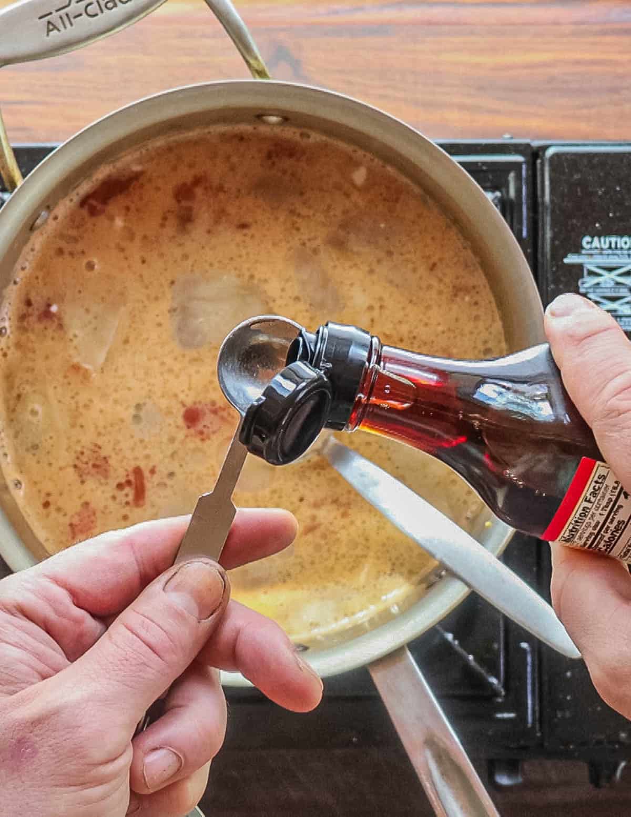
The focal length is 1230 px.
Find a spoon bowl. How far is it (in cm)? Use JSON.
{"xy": [254, 357], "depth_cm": 39.2}
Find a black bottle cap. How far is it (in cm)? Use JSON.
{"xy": [336, 363], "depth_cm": 33.2}
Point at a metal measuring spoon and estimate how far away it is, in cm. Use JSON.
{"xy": [239, 389], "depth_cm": 38.5}
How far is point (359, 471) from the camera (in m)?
0.431
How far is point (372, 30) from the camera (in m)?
0.484
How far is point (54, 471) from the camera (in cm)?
45.1
